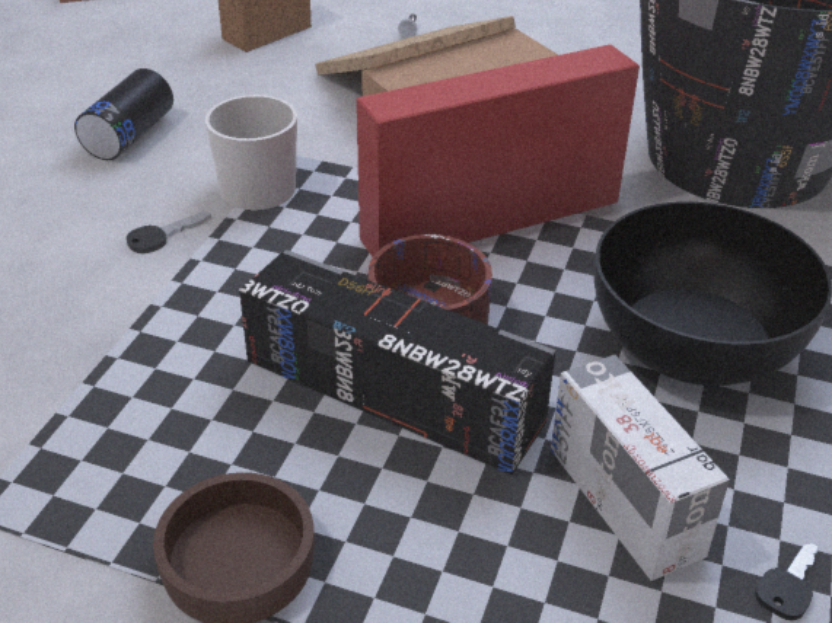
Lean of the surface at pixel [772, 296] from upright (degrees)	35 deg
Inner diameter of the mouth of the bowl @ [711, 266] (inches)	4in
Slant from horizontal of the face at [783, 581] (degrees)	0 deg
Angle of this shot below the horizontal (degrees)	40 deg
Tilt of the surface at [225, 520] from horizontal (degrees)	0 deg
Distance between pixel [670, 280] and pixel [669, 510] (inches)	7in
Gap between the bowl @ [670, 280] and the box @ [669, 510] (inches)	1in
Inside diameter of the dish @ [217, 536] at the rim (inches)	2in
